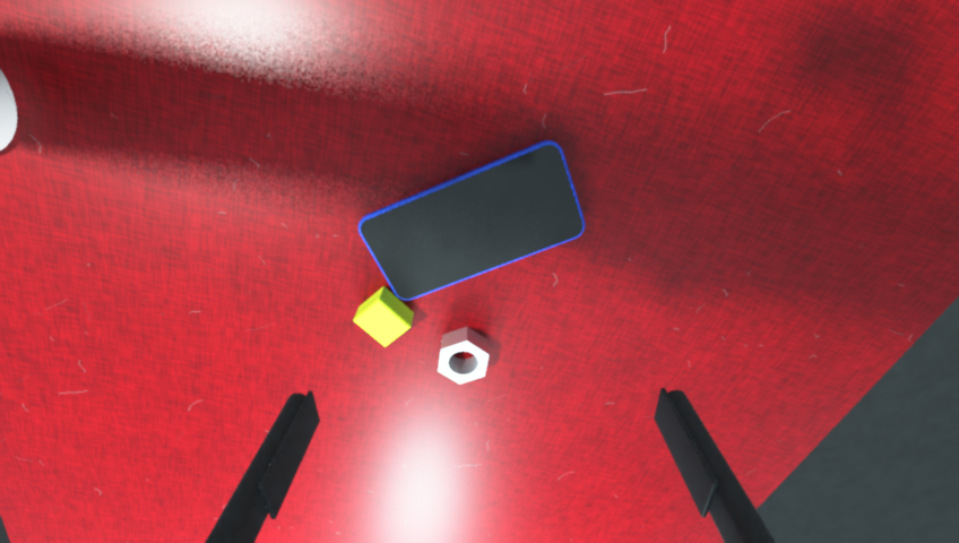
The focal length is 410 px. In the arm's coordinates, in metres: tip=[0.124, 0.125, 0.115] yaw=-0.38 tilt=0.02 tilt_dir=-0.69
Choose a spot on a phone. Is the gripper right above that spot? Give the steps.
Phone: at (475, 222)
Spot straight below the gripper: (477, 215)
Error right in the image ≈ -0.002 m
Error up in the image ≈ -0.004 m
Image right, in the arm's axes = (cos(yaw), sin(yaw)) = (cos(-0.38), sin(-0.38)) = (0.929, -0.371)
Image up, in the arm's axes = (-sin(yaw), cos(yaw)) = (0.371, 0.929)
Move = error right × image right + error up × image up = -0.002 × (0.929, -0.371) + (-0.004) × (0.371, 0.929) = (-0.003, -0.003) m
New position = tip + move = (0.124, 0.125) + (-0.003, -0.003) = (0.121, 0.122) m
Distance to move = √((-0.003)² + (-0.003)²) = 0.004 m
Lined up (within 0.02 m)? 0.004 < 0.02, so yes
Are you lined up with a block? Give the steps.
Block: at (383, 316)
Spot straight below the gripper: (477, 215)
Error right in the image ≈ -0.072 m
Error up in the image ≈ -0.072 m
Image right, in the arm's axes = (cos(yaw), sin(yaw)) = (cos(-0.38), sin(-0.38)) = (0.929, -0.371)
Image up, in the arm's axes = (-sin(yaw), cos(yaw)) = (0.371, 0.929)
Move = error right × image right + error up × image up = -0.072 × (0.929, -0.371) + (-0.072) × (0.371, 0.929) = (-0.094, -0.040) m
New position = tip + move = (0.124, 0.125) + (-0.094, -0.040) = (0.030, 0.085) m
Distance to move = √((-0.094)² + (-0.040)²) = 0.102 m
Lined up (within 0.02 m)? 0.102 ≥ 0.02, so no
